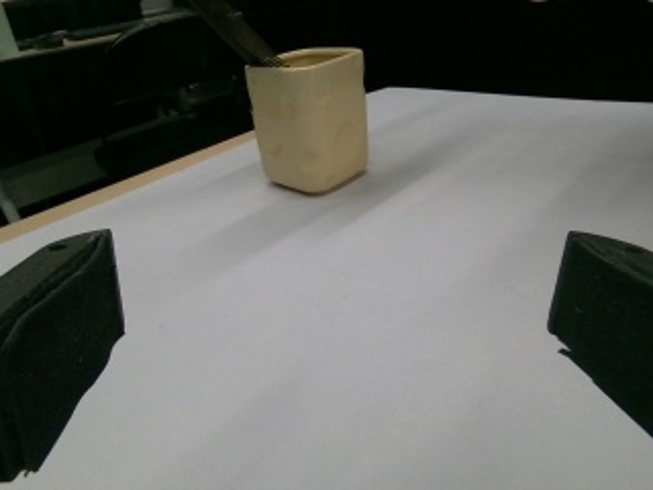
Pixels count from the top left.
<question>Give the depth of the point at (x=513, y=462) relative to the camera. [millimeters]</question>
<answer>175 mm</answer>
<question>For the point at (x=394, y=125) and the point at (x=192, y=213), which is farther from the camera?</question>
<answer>The point at (x=394, y=125)</answer>
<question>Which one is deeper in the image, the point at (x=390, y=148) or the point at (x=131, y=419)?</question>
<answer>The point at (x=390, y=148)</answer>
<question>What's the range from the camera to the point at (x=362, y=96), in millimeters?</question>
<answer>385 mm</answer>
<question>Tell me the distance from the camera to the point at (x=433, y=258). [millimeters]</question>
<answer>299 mm</answer>
